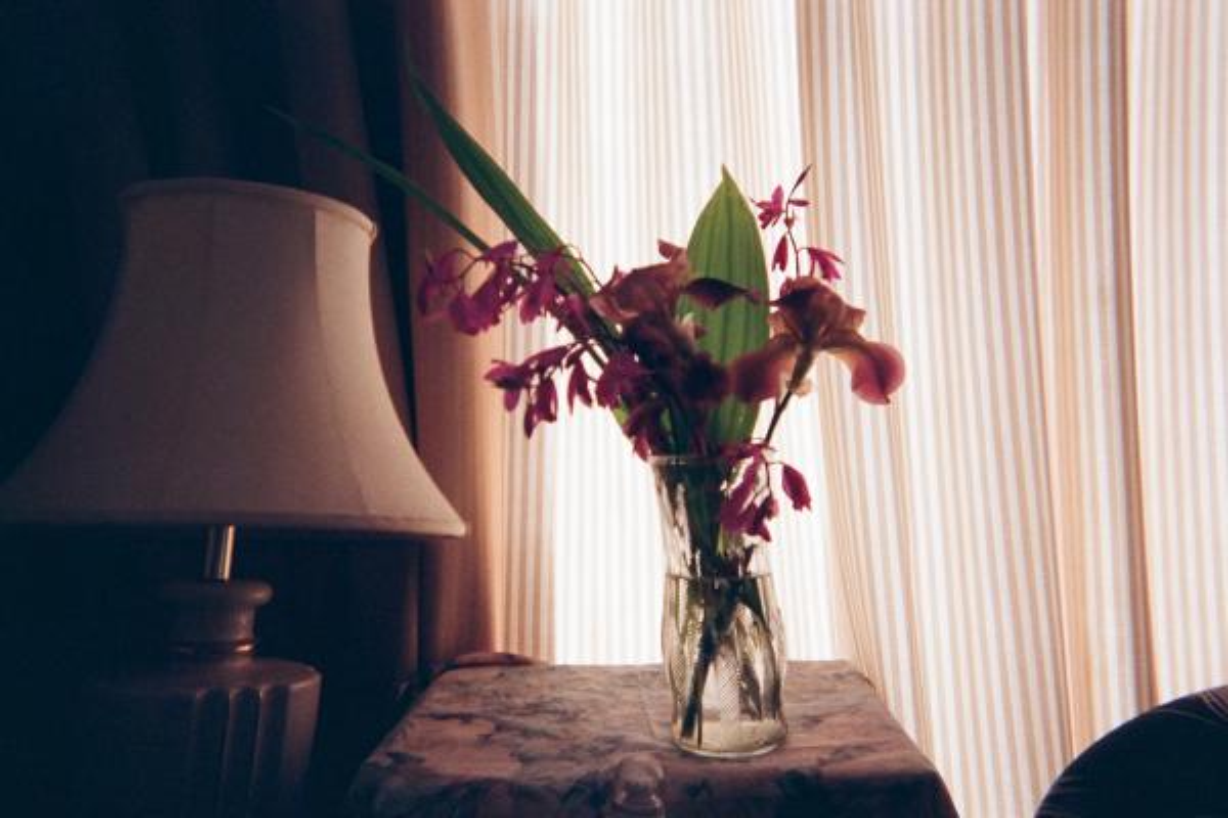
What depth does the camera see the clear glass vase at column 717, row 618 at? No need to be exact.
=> About 70 cm.
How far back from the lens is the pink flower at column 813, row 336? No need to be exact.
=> About 63 cm.
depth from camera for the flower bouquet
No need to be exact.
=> About 70 cm.
